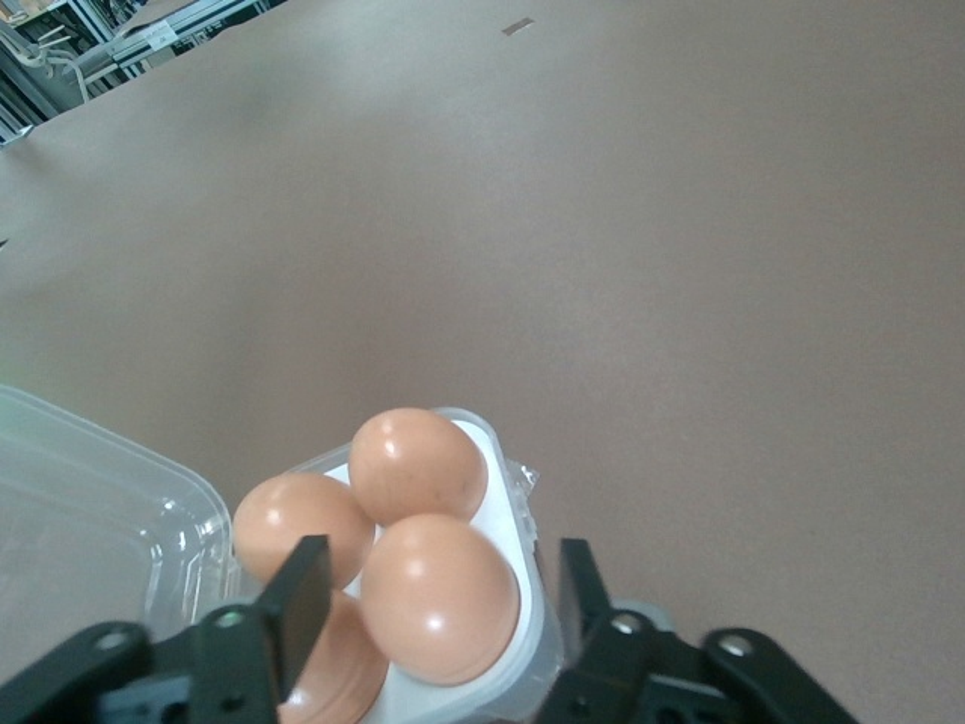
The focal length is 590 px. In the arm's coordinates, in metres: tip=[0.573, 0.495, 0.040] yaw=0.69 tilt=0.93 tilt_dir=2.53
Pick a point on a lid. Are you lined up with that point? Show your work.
Lid: pixel (91, 498)
Spot straight below the gripper: (447, 576)
Gap right in the image ≈ -0.122 m
Gap up in the image ≈ 0.036 m
Image right, in the arm's axes = (cos(yaw), sin(yaw)) = (cos(0.69), sin(0.69)) = (0.771, 0.637)
Image up, in the arm's axes = (-sin(yaw), cos(yaw)) = (-0.637, 0.771)
Move = gap right × image right + gap up × image up = -0.122 × (0.771, 0.637) + 0.036 × (-0.637, 0.771) = (-0.117, -0.050) m
New position = tip + move = (0.573, 0.495) + (-0.117, -0.050) = (0.456, 0.445) m
Distance to move = √((-0.117)² + (-0.050)²) = 0.127 m
Lined up (within 0.02 m)? 0.127 ≥ 0.02, so no
